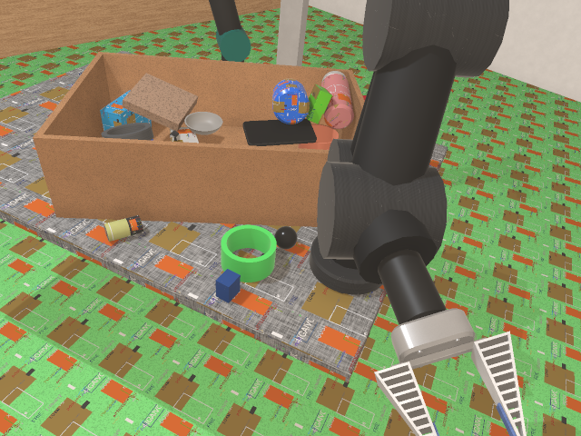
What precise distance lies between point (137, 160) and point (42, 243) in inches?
49.43

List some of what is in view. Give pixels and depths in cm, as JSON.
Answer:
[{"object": "ball", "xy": [286, 237], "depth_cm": 82.0}, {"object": "box", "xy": [318, 104], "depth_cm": 96.9}, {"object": "block", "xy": [228, 285], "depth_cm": 71.6}]

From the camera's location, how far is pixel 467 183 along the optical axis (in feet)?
7.967

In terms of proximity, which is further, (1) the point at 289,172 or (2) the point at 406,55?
(1) the point at 289,172

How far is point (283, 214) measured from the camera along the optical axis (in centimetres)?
88.3

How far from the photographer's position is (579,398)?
1485 millimetres

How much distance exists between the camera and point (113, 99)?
1123 mm

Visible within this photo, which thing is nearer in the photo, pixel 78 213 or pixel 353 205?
pixel 353 205

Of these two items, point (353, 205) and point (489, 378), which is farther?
point (353, 205)

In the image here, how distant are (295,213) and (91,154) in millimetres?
378

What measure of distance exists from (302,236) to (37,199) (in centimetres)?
52.4

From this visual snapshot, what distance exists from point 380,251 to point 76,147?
569mm

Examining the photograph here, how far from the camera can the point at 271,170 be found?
0.816 metres

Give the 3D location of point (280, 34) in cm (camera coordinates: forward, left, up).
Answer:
(267.7, 5.5, 107.4)

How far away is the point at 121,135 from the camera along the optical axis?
2.828ft

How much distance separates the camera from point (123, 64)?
42.13 inches

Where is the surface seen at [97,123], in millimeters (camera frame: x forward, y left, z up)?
(1034, 437, 215)

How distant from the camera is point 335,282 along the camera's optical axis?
76.2 cm
